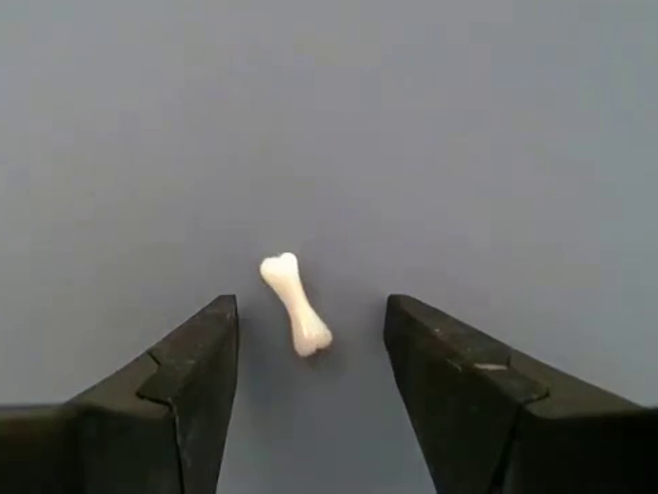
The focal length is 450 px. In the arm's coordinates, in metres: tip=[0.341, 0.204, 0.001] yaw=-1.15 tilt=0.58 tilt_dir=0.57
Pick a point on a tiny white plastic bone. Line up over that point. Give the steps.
Tiny white plastic bone: at (294, 305)
Going straight down, the gripper lands at: (312, 320)
Gap right in the picture ≈ -0.005 m
Gap up in the picture ≈ 0.003 m
Picture right, in the arm's axes = (cos(yaw), sin(yaw)) = (cos(-1.15), sin(-1.15)) = (0.408, -0.913)
Picture up, in the arm's axes = (-sin(yaw), cos(yaw)) = (0.913, 0.408)
Move = gap right × picture right + gap up × picture up = -0.005 × (0.408, -0.913) + 0.003 × (0.913, 0.408) = (0.001, 0.006) m
New position = tip + move = (0.341, 0.204) + (0.001, 0.006) = (0.342, 0.210) m
Distance to move = √(0.001² + 0.006²) = 0.006 m
Lined up before moving (within 0.02 m)? 0.006 < 0.02, so yes
